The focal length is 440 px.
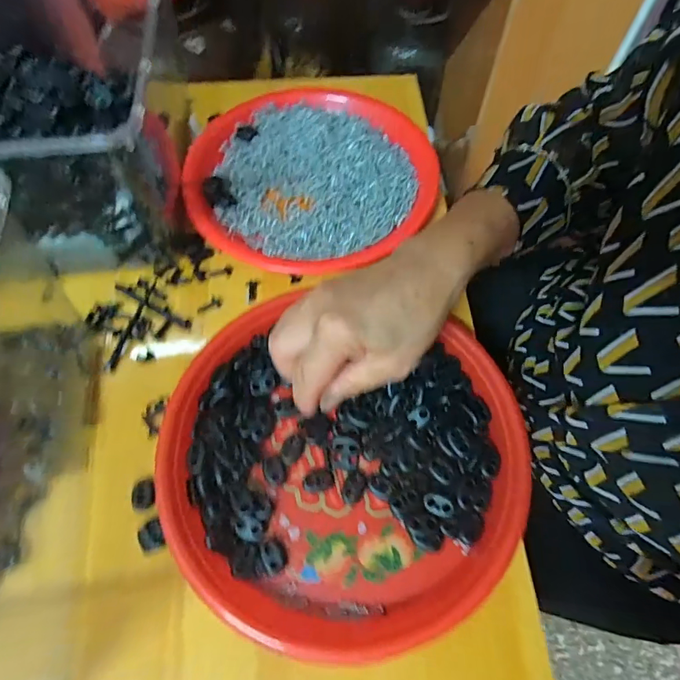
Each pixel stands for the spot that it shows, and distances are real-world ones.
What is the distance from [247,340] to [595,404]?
23.1 centimetres

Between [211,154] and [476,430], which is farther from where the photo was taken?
[211,154]

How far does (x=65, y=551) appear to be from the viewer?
287 millimetres

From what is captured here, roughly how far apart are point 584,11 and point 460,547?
0.720 m

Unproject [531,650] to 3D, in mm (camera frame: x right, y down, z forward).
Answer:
(120, 195, 278)

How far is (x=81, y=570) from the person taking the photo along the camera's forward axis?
11.13 inches

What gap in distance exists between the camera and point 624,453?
0.760 ft

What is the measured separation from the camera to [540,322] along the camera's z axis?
37.1cm

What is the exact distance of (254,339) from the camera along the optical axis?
0.333 meters

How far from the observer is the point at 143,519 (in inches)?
11.45

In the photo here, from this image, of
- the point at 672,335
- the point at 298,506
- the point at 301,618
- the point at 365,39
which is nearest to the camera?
the point at 672,335

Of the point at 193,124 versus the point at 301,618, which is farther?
the point at 193,124

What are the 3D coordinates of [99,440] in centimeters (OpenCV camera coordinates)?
(-17.5, 7.3, 32.1)

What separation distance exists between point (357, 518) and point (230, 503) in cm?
8.4

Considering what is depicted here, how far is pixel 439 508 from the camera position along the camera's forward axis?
284 mm

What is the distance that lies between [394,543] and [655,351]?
0.186 metres

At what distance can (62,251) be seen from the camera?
14.61 inches

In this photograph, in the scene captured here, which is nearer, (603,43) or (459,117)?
(603,43)

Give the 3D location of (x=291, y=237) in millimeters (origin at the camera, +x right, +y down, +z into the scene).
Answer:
(-42, -89, 387)

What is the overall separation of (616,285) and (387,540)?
203 millimetres

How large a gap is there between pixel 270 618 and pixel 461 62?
1027 mm

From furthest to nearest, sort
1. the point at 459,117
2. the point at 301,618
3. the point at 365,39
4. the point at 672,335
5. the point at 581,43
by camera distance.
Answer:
the point at 459,117
the point at 365,39
the point at 581,43
the point at 301,618
the point at 672,335

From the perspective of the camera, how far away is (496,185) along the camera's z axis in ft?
0.950
